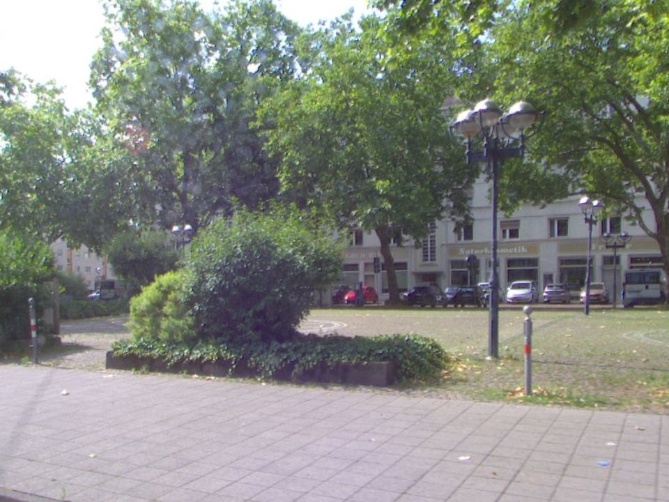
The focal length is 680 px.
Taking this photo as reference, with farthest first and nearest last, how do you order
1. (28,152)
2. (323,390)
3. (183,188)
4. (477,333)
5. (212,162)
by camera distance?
(183,188) > (28,152) > (212,162) > (477,333) > (323,390)

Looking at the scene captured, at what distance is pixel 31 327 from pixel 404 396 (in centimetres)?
855

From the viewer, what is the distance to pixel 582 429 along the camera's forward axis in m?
6.66

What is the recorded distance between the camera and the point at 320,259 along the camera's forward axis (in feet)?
32.0

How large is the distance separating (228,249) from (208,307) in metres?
0.90

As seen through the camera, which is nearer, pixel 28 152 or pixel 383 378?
pixel 383 378

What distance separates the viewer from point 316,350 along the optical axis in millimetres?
9201

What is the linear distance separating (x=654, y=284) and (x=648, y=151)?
728cm

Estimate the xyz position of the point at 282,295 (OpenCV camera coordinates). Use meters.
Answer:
(-0.74, 0.61, 9.62)

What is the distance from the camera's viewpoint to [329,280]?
9624mm

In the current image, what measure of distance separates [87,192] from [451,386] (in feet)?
151

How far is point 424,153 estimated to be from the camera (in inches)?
1513

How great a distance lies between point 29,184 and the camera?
189 feet

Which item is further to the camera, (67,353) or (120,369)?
(67,353)

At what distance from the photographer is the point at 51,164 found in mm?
51914

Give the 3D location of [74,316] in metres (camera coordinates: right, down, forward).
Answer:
(-9.87, 2.39, 24.98)

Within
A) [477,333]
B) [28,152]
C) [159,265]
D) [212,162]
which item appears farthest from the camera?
[28,152]

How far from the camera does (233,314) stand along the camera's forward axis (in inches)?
400

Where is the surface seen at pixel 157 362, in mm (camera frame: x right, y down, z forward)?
(-2715, 1652, 10212)

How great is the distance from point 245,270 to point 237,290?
30cm

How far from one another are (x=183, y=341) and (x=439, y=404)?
4.25m

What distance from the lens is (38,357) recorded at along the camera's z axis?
11431 mm

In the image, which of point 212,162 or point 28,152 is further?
point 28,152
